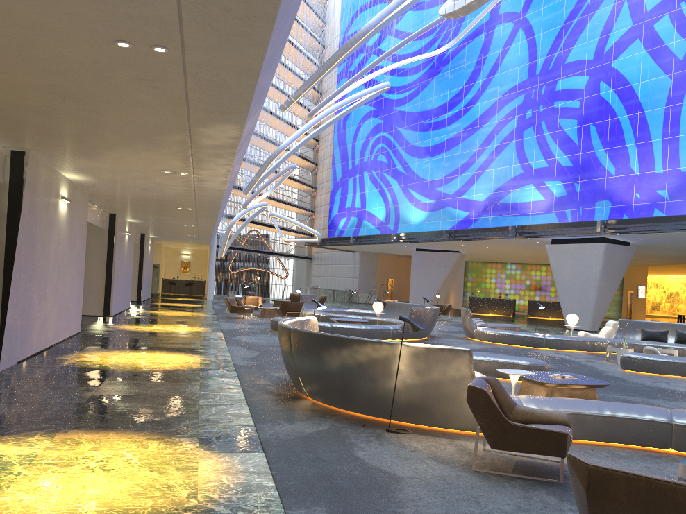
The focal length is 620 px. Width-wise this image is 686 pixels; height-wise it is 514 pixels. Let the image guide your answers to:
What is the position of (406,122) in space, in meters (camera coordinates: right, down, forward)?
(4.13, -8.75, 40.32)

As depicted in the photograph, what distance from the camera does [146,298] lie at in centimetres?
3354

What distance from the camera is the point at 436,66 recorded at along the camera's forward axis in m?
38.0

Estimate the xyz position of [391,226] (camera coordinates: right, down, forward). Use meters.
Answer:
(3.25, -2.02, 40.88)

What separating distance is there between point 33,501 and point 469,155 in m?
32.8

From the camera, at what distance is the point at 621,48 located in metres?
26.8

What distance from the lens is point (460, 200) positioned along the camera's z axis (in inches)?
1382

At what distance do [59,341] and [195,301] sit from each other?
72.3 feet

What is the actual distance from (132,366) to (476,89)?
29.0 meters

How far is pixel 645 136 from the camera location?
25426 millimetres

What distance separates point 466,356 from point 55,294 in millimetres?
9083

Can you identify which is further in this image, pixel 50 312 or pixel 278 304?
pixel 278 304

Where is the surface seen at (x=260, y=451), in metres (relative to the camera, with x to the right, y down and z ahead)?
(-0.77, 1.83, 5.74)

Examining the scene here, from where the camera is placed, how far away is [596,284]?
27148 millimetres

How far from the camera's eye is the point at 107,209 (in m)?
19.3

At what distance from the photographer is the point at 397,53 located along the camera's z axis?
4182 cm

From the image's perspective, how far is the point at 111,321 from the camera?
18.7 metres

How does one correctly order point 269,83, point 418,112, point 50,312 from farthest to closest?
1. point 418,112
2. point 50,312
3. point 269,83

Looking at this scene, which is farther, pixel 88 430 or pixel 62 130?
pixel 62 130

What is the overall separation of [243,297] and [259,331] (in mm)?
8232

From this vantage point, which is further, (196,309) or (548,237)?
(548,237)

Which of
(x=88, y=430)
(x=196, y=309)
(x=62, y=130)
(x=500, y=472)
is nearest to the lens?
(x=500, y=472)

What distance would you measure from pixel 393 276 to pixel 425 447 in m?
51.0
